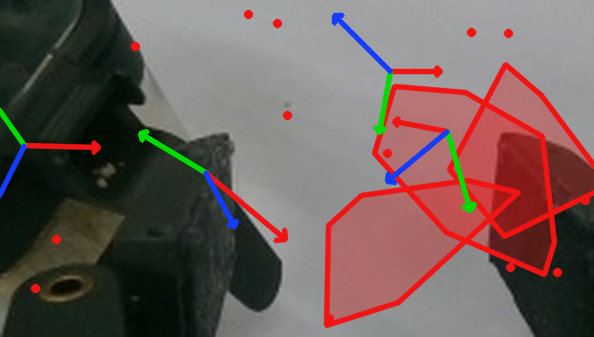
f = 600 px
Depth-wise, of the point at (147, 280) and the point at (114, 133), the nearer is the point at (147, 280).
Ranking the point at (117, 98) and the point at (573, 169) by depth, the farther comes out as the point at (117, 98).
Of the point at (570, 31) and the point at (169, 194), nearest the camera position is the point at (169, 194).
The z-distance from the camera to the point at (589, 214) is 7 cm.
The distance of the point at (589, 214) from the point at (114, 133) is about 9 cm.
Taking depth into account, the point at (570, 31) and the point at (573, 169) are 14 cm apart.
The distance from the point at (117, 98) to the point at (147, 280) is 6 cm.
